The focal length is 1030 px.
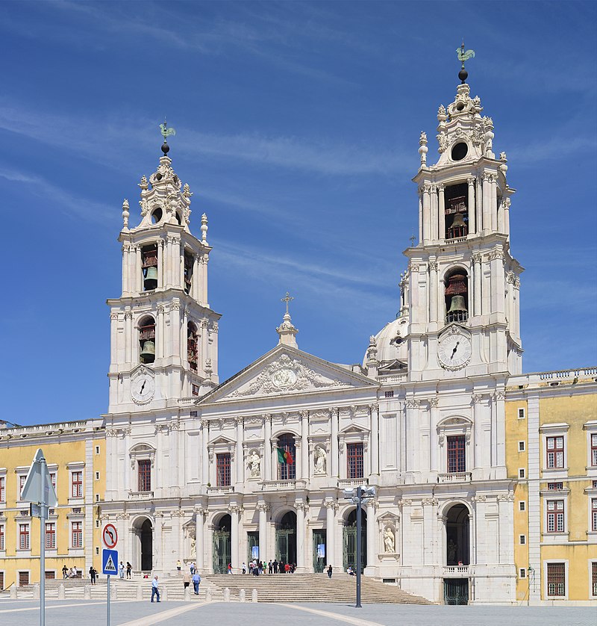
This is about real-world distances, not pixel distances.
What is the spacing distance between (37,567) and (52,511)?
4.18 metres

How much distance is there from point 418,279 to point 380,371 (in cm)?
1756

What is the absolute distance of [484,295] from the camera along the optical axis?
2306 inches

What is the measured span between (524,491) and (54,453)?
3261 centimetres

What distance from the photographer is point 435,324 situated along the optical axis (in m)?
59.6

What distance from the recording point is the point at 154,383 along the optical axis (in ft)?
221

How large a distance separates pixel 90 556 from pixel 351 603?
2364cm

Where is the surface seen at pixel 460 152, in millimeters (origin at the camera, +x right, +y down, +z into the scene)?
(9925, -9788, 62750)

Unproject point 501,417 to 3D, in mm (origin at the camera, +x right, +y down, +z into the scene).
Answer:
(11097, 5722, 56000)

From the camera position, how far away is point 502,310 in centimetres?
5791

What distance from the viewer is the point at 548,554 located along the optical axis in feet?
176

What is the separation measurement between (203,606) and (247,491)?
18280 mm

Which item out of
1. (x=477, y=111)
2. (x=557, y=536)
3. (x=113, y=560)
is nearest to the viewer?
(x=113, y=560)

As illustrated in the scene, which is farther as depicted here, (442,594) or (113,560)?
(442,594)

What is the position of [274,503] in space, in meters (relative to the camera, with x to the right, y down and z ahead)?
(-1.46, 11.46, 61.66)

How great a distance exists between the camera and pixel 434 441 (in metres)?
57.8

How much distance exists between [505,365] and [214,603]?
20.6 m

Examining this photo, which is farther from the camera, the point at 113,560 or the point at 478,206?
the point at 478,206

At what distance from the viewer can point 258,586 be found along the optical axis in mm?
54688

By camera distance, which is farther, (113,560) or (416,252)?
(416,252)

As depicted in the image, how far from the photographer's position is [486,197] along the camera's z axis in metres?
59.9

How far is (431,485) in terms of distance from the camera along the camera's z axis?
57031mm

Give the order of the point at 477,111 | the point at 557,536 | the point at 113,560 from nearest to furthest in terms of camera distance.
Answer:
the point at 113,560
the point at 557,536
the point at 477,111
